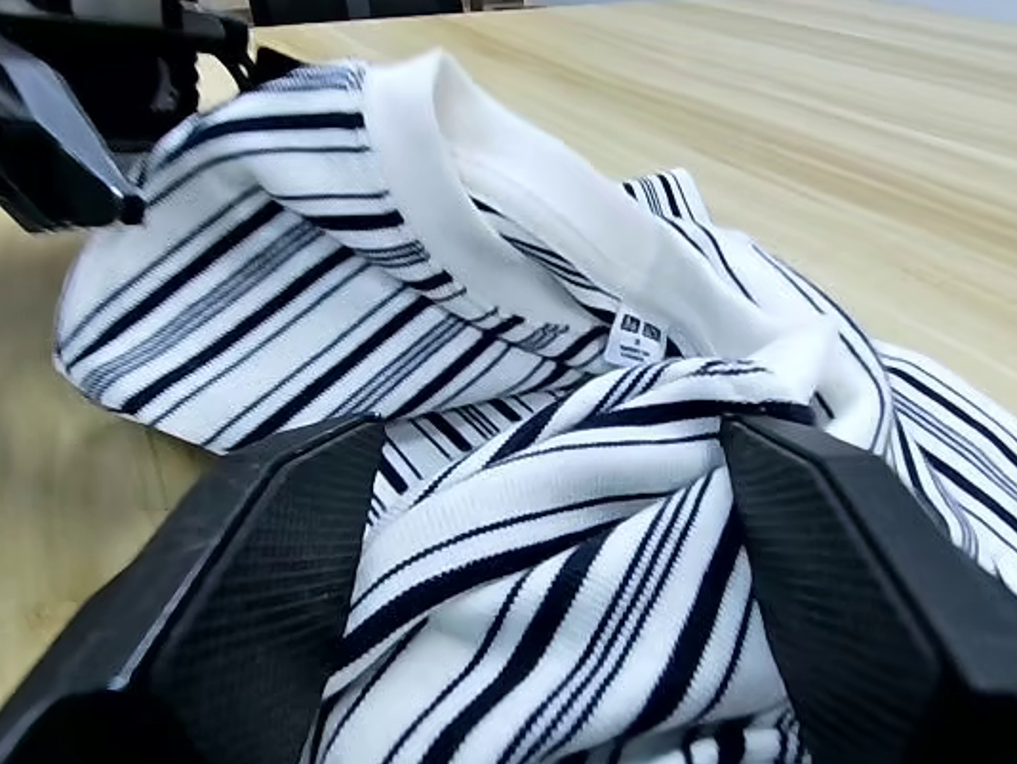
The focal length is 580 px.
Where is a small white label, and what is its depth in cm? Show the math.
Location: (637, 338)
Edges: (612, 333), (665, 348)
Apparent span = √((665 - 612)² + (348 - 333)²) = 55 px
Physical span ≈ 1.3 cm
Depth = focal length × physical span / apparent span = 580 × 1.3 / 55 = 13.7 cm
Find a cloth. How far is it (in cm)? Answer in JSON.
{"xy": [366, 239], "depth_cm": 13.2}
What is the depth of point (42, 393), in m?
0.159
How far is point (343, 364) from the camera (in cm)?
14.1
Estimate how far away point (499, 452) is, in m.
0.105
